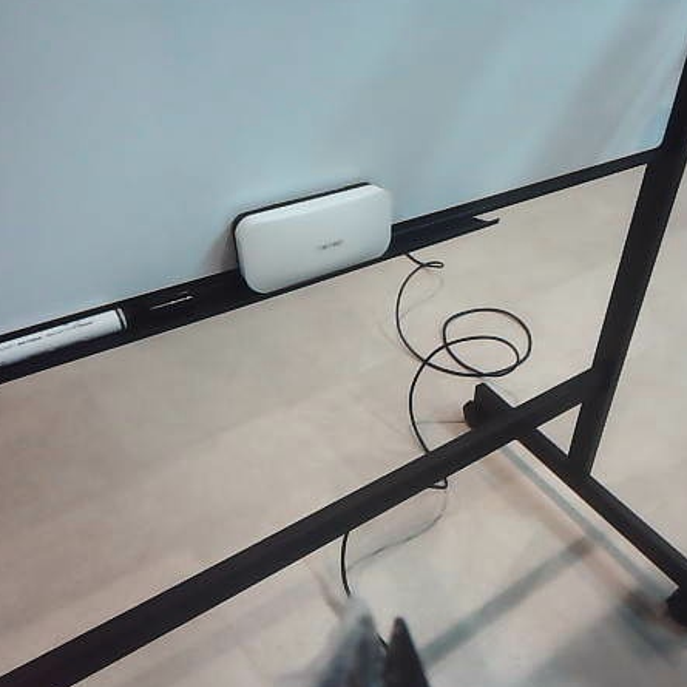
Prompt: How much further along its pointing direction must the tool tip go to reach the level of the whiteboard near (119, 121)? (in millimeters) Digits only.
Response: 387

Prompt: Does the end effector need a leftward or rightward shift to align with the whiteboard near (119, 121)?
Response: left

